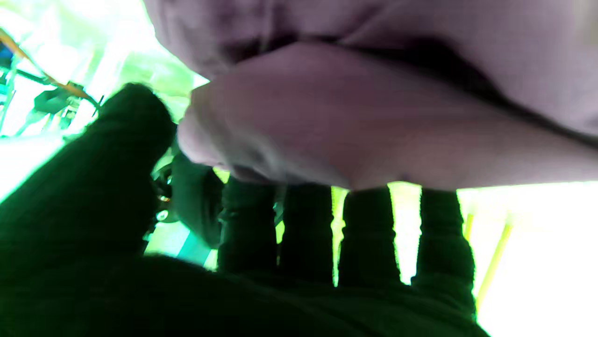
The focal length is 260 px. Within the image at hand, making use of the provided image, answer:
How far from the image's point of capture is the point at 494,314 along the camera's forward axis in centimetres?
45.1

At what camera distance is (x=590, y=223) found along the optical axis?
0.273 metres

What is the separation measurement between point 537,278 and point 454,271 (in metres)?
0.487

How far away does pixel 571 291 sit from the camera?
1.282ft

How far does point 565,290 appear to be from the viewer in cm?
39.6

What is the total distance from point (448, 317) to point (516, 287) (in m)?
0.523

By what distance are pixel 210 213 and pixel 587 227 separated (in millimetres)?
432

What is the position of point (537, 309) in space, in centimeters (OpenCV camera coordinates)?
(39.0, 23.8, 41.4)

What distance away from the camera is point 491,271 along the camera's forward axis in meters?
0.474

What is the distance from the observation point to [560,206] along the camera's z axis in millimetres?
248

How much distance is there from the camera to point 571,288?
0.392m

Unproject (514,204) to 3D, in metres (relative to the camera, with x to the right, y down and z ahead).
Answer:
(0.265, 0.049, 0.314)

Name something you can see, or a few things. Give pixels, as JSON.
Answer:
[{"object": "cloth", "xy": [355, 112]}]

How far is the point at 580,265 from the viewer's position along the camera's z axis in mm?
390
